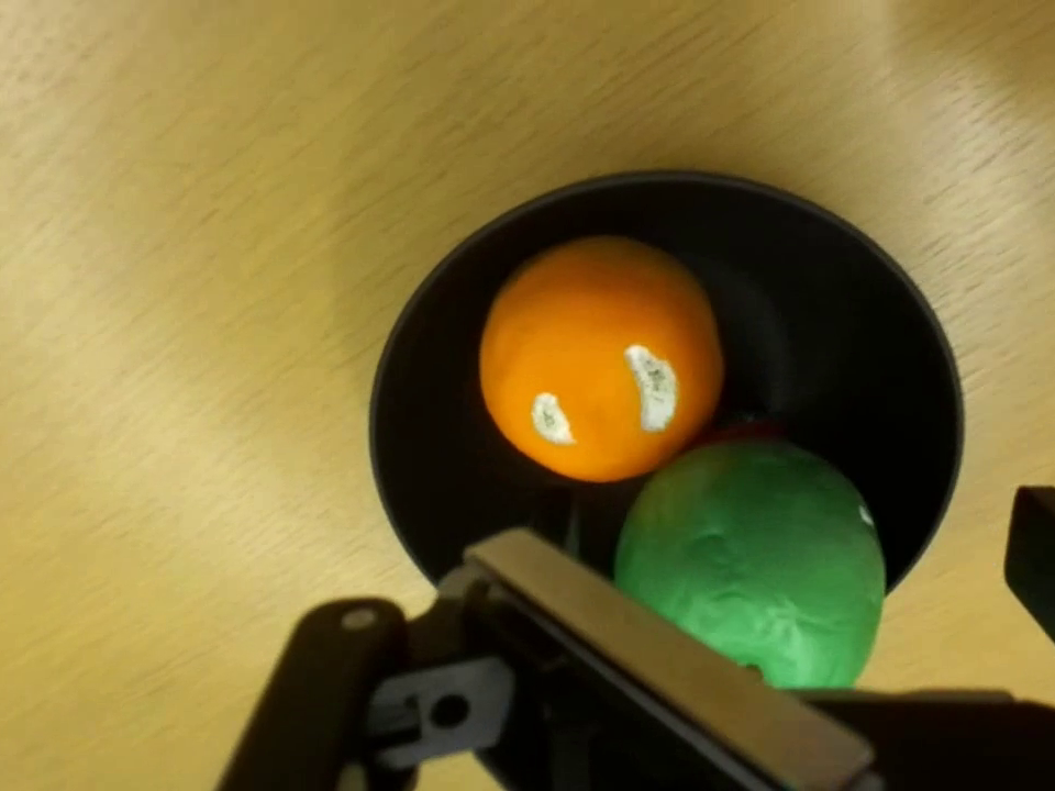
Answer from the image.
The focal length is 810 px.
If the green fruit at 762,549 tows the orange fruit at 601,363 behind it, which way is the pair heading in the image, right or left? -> right
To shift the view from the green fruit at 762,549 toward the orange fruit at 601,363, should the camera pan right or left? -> left
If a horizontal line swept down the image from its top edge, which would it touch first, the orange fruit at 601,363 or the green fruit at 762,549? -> the orange fruit
